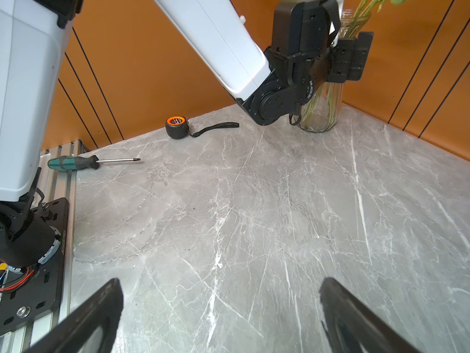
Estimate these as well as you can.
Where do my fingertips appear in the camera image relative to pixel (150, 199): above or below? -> below
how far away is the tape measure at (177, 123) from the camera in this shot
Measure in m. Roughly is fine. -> 0.49
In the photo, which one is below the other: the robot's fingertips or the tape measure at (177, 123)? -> the robot's fingertips
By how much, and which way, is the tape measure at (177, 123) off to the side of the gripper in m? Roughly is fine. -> 0.10 to the left
